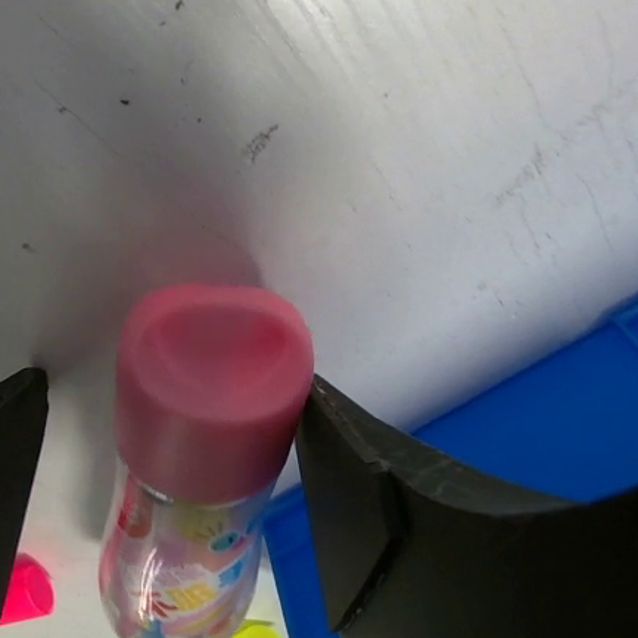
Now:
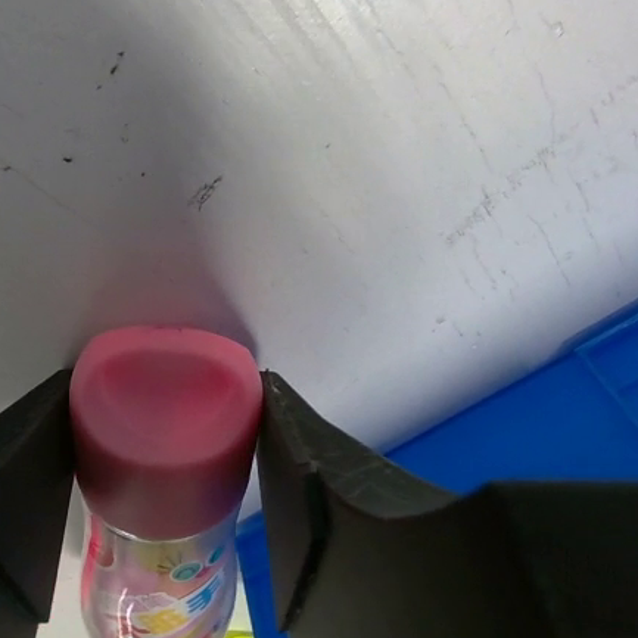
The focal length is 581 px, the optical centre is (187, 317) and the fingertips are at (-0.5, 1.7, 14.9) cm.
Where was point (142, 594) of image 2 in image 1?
[175, 566]
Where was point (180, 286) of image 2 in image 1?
[227, 244]
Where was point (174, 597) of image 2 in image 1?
[208, 569]
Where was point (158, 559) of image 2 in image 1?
[196, 526]
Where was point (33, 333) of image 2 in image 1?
[72, 293]
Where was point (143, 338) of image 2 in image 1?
[199, 293]
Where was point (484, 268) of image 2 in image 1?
[529, 232]
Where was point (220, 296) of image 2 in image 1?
[265, 257]
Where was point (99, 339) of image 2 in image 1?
[152, 295]
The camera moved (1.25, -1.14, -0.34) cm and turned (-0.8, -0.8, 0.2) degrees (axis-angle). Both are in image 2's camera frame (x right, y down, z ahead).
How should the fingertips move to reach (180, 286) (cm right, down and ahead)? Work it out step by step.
In image 1: (227, 244)
Lens distortion: small
Corrected for the turn = (227, 244) rotated by (0.8, 0.8, -0.2) degrees = (235, 236)
Parallax in x = 235 - 180 = 55 px
Pixels from centre = 235 - 187 = 48 px
Depth = (focal length * move right - pixels from centre * move ahead) / parallax = (581 * 1.25 - 48 * (-0.34)) / 55 = (726.25 - (-16.32)) / 55 = 742.57 / 55 = 13.5 cm
Right of the camera = (x - centre x) * depth / focal length = (180 - 187) * 13.5 / 581 = -0.2 cm
Down from the camera = (y - centre y) * depth / focal length = (286 - 317) * 13.5 / 581 = -0.7 cm
From the fingertips = (right, down, depth) - fingertips = (-0.2, -0.7, 13.5) - (-0.5, 1.7, 14.9) = (0.3, -2.4, -1.4) cm
If I closed now, would that point be between the fingertips? no
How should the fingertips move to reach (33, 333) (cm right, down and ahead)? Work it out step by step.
In image 1: (72, 293)
Lens distortion: small
Corrected for the turn = (72, 293) rotated by (0.8, 0.8, -0.2) degrees = (80, 285)
Parallax in y = 285 - 333 = -48 px
Pixels from centre = 285 - 317 = -32 px
Depth = (focal length * move down - pixels from centre * move ahead) / parallax = (581 * (-1.14) - (-32) * (-0.34)) / (-48) = (-662.34 - 10.88) / (-48) = -673.22 / (-48) = 14.0 cm
Right of the camera = (x - centre x) * depth / focal length = (33 - 187) * 14.0 / 581 = -3.7 cm
Down from the camera = (y - centre y) * depth / focal length = (333 - 317) * 14.0 / 581 = 0.4 cm
From the fingertips = (right, down, depth) - fingertips = (-3.7, 0.4, 14.0) - (-0.5, 1.7, 14.9) = (-3.2, -1.3, -0.9) cm
If I closed now, would that point be between the fingertips? maybe
